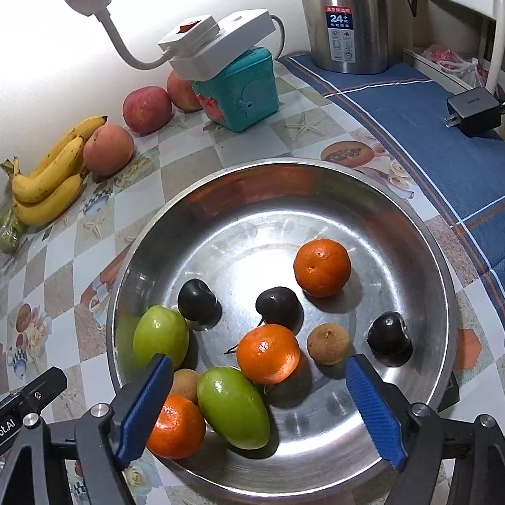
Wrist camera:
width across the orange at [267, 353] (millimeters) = 35
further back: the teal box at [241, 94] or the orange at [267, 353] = teal box
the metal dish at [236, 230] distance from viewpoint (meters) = 0.206
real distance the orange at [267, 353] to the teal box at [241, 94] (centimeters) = 24.4
